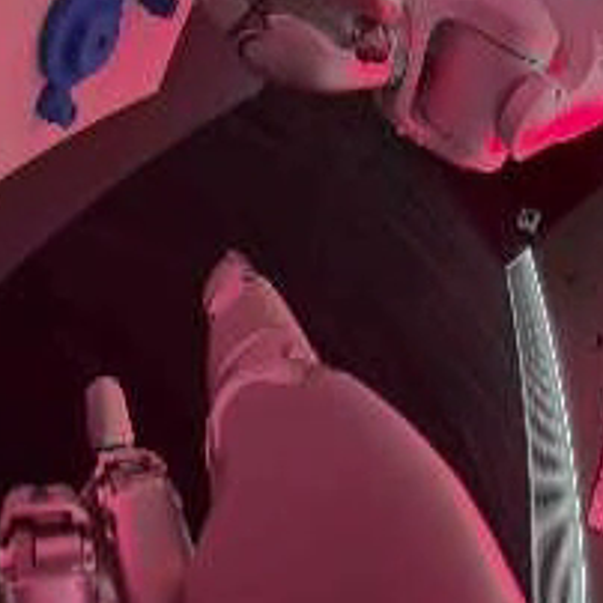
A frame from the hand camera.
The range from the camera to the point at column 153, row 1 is 254 mm.
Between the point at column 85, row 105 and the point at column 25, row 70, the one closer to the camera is the point at column 25, row 70.
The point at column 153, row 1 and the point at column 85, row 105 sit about 82 mm from each other.
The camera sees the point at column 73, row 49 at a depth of 199 mm.
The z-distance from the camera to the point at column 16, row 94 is 192 mm.
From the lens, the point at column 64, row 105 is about 221 mm away.
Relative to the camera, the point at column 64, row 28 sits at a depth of 185 mm.
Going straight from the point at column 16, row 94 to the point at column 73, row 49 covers 38 mm.
